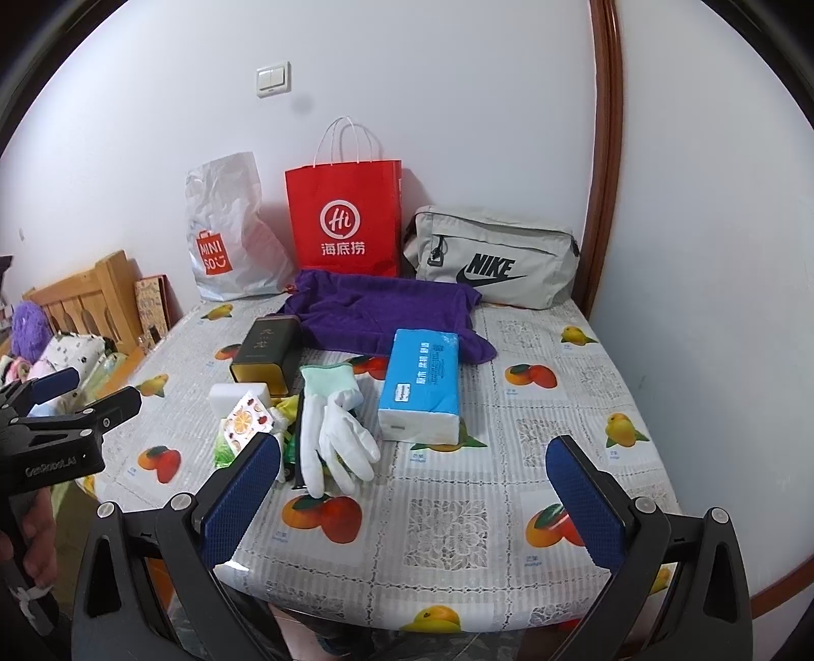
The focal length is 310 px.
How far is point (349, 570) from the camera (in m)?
0.23
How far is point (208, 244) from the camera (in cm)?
53.1
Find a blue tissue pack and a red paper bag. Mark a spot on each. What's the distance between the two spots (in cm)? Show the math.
Blue tissue pack: pixel (419, 393), depth: about 34.2 cm
Red paper bag: pixel (346, 207), depth: about 58.6 cm
Difference in the image plane: about 36.4 cm
Depth difference = 58.6 - 34.2 = 24.4 cm
Total distance = sqrt(difference in the image plane^2 + depth difference^2) = sqrt(36.4^2 + 24.4^2) = 43.8 cm
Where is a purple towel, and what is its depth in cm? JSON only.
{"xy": [346, 313], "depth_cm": 58.1}
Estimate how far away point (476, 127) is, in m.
0.58
